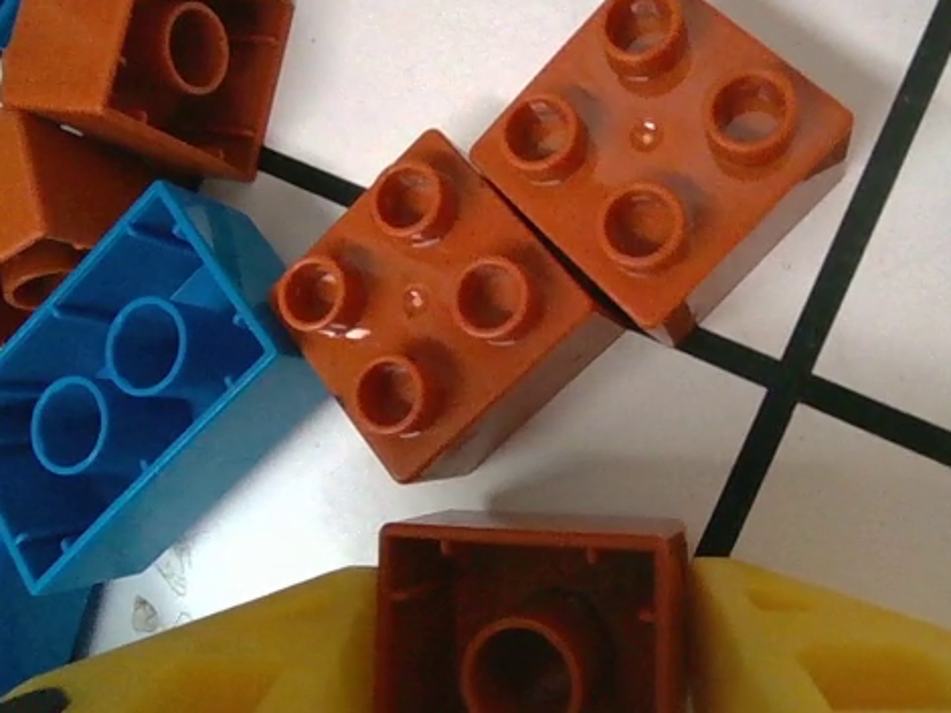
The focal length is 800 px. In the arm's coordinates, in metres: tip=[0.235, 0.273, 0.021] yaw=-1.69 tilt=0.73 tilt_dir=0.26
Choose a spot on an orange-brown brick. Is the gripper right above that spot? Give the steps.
Orange-brown brick: at (668, 146)
Going straight down, the gripper lands at: (535, 607)
Error right in the image ≈ 0.019 m
Error up in the image ≈ 0.050 m
Image right, in the arm's axes = (cos(yaw), sin(yaw)) = (cos(-1.69), sin(-1.69)) = (-0.119, -0.993)
Image up, in the arm's axes = (-sin(yaw), cos(yaw)) = (0.993, -0.119)
Move = error right × image right + error up × image up = 0.019 × (-0.119, -0.993) + 0.050 × (0.993, -0.119) = (0.047, -0.025) m
Goal = tip + move = (0.235, 0.273) + (0.047, -0.025) = (0.282, 0.248) m
Distance to move = √(0.047² + (-0.025)²) = 0.053 m
Lined up (within 0.02 m)? 0.053 ≥ 0.02, so no
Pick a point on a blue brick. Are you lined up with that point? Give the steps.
Blue brick: at (150, 379)
Going straight down, the gripper lands at: (535, 607)
Error right in the image ≈ -0.052 m
Error up in the image ≈ 0.028 m
Image right, in the arm's axes = (cos(yaw), sin(yaw)) = (cos(-1.69), sin(-1.69)) = (-0.119, -0.993)
Image up, in the arm's axes = (-sin(yaw), cos(yaw)) = (0.993, -0.119)
Move = error right × image right + error up × image up = -0.052 × (-0.119, -0.993) + 0.028 × (0.993, -0.119) = (0.034, 0.048) m
Goal = tip + move = (0.235, 0.273) + (0.034, 0.048) = (0.269, 0.321) m
Distance to move = √(0.034² + 0.048²) = 0.059 m
Lined up (within 0.02 m)? 0.059 ≥ 0.02, so no
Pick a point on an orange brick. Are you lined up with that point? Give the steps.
Orange brick: at (146, 41)
Going straight down, the gripper lands at: (535, 607)
Error right in the image ≈ -0.050 m
Error up in the image ≈ 0.075 m
Image right, in the arm's axes = (cos(yaw), sin(yaw)) = (cos(-1.69), sin(-1.69)) = (-0.119, -0.993)
Image up, in the arm's axes = (-sin(yaw), cos(yaw)) = (0.993, -0.119)
Move = error right × image right + error up × image up = -0.050 × (-0.119, -0.993) + 0.075 × (0.993, -0.119) = (0.080, 0.041) m
Goal = tip + move = (0.235, 0.273) + (0.080, 0.041) = (0.315, 0.314) m
Distance to move = √(0.080² + 0.041²) = 0.090 m
Lined up (within 0.02 m)? 0.090 ≥ 0.02, so no
